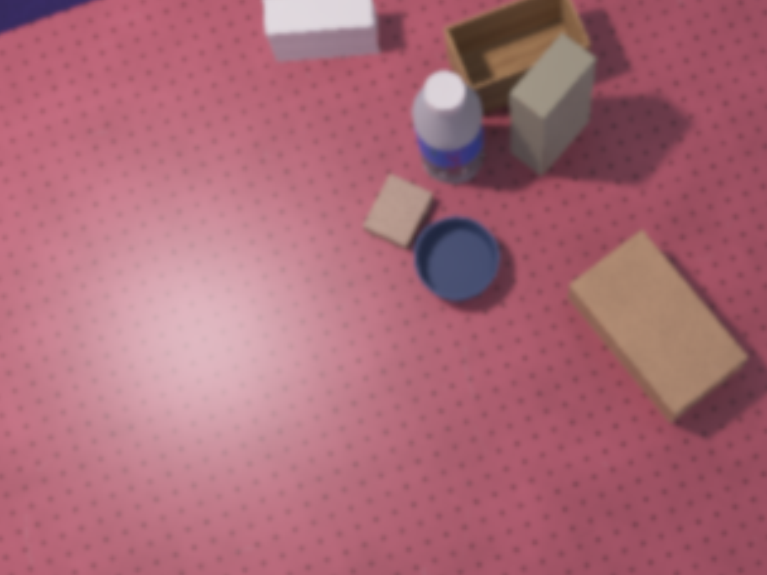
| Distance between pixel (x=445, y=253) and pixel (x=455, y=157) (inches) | 3 in |
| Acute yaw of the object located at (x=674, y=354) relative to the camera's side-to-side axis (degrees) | 53 degrees |
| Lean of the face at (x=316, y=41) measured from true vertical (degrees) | 1 degree |
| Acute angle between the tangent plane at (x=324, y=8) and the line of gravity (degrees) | 90 degrees |
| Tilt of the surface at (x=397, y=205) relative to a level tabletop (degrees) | 0 degrees |
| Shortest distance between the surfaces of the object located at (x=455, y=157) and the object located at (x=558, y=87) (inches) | 1 in |
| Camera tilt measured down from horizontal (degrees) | 74 degrees |
